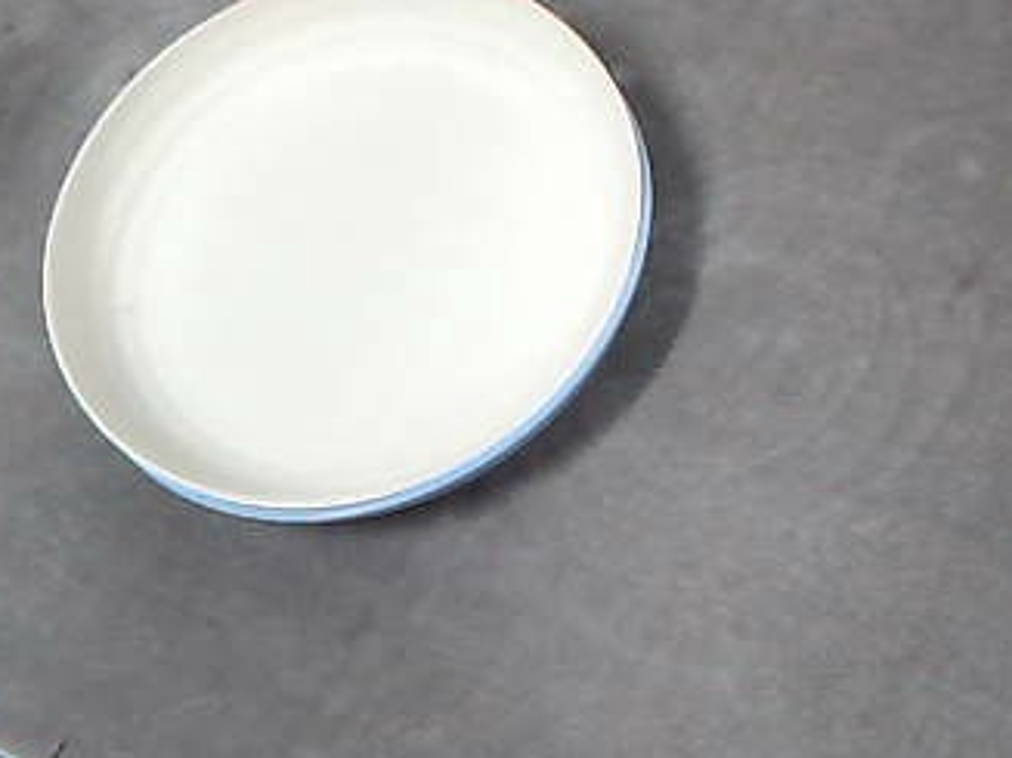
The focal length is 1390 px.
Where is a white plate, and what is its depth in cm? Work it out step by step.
Location: (351, 230)
Edges: (132, 456), (564, 25)
Span in pixels = √((564 − 132)² + (456 − 25)²) = 610 px
True span ≈ 19.9 cm
Distance from the camera = focal length × true span / span in pixels = 1390 × 19.9 / 610 = 45.3 cm
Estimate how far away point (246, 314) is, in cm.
47.7
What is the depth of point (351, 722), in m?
0.415
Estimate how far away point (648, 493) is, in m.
0.417
